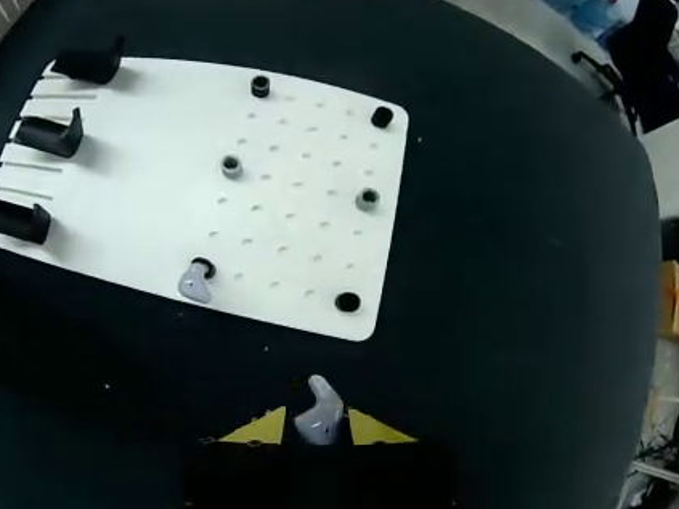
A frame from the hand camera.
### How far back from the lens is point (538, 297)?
8.9 in

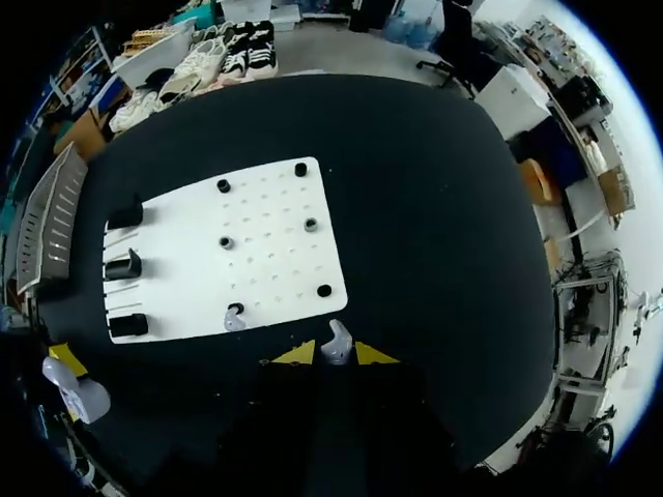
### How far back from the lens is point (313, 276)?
7.7 in

